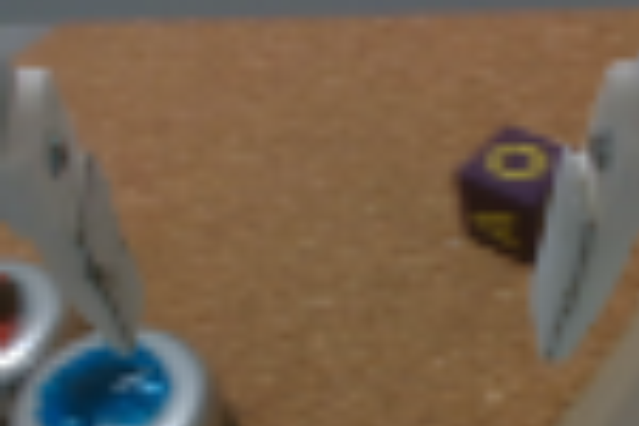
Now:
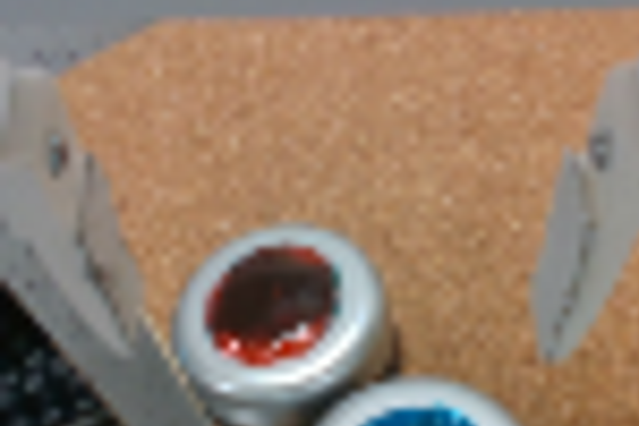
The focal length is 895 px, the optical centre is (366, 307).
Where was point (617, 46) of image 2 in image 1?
[235, 100]
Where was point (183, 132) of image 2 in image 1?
out of view
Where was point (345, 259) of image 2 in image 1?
[28, 274]
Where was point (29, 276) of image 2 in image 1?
out of view
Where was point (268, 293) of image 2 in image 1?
out of view
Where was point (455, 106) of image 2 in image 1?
[118, 167]
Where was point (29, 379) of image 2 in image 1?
out of view
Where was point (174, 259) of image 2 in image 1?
out of view
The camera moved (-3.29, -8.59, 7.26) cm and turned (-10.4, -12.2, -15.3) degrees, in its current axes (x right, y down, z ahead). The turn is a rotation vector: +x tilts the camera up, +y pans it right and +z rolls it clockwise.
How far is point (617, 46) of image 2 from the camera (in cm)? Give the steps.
In image 1: (235, 100)
Lens distortion: small
Without the rotation = (235, 100) rotated by (10.4, 12.2, 15.3) degrees = (508, -82)
Shift in y = -82 - 46 = -128 px
Pixels from centre = -82 - 307 = -389 px
Depth = (focal length * move down - pixels from centre * move ahead) / shift = (895 * (-8.59) - (-389) * 7.26) / (-128) = (-7688.05 - (-2824.14)) / (-128) = -4863.91 / (-128) = 38.0 cm
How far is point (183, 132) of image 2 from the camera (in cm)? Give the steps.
In image 1: out of view, so can't triangulate
Depth by eye ~ 39.3 cm
